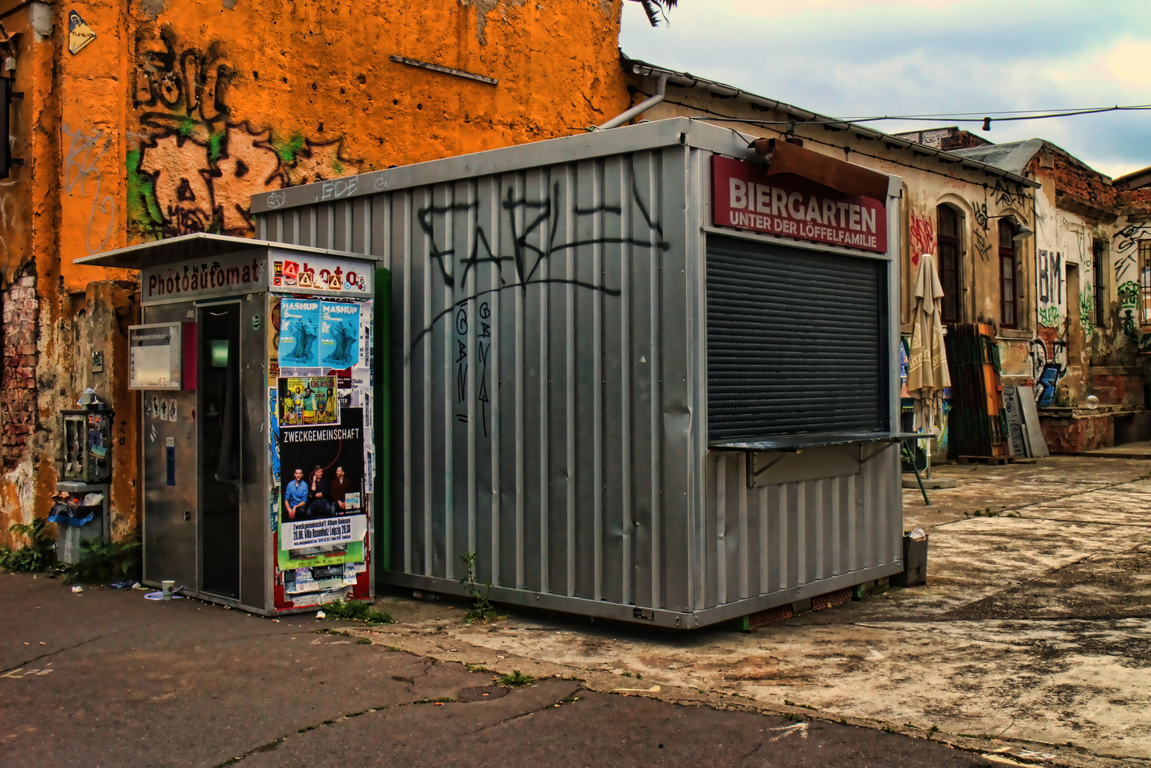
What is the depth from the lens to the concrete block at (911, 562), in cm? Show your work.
Edge pixels: (912, 530), (909, 587)
Physical size across the line of sight: about 40.2 cm
Apparent size = sqrt((912 - 909)^2 + (587 - 530)^2) = 57 px
Focal length: about 1040 px
Distance from the camera = focal length * physical size / apparent size = 1040 * 40.2 / 57 = 733.5 cm
